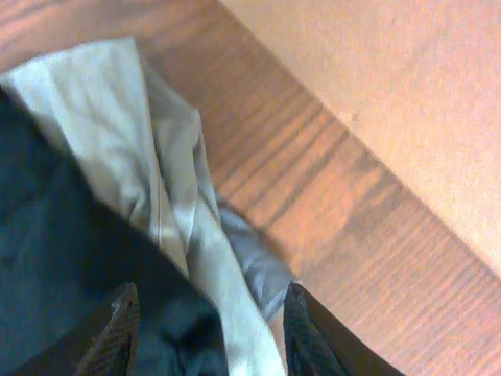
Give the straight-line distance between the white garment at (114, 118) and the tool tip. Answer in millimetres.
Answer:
The fingertips are 156 mm from the white garment at (114, 118).
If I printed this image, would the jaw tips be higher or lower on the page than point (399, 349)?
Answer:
The jaw tips are higher in the image.
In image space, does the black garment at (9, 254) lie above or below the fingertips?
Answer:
The black garment at (9, 254) appears above the fingertips in the image.
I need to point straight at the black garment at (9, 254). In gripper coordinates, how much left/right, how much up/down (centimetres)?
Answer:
The alignment correction needed for the black garment at (9, 254) in the gripper frame is 11.2 cm left and 4.0 cm down.
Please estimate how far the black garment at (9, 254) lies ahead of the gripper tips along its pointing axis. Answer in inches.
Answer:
Something like 3.2 in.
